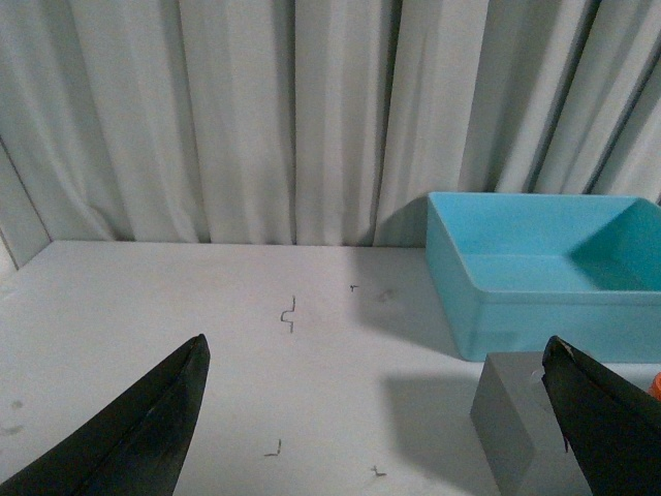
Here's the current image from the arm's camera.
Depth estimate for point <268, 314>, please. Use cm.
52.0 cm
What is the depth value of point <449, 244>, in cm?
48.2 cm
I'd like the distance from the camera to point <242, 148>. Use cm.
55.8 cm
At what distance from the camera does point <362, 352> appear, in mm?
466 mm
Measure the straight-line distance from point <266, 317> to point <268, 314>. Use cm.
0.6 cm
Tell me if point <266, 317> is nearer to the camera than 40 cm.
nope
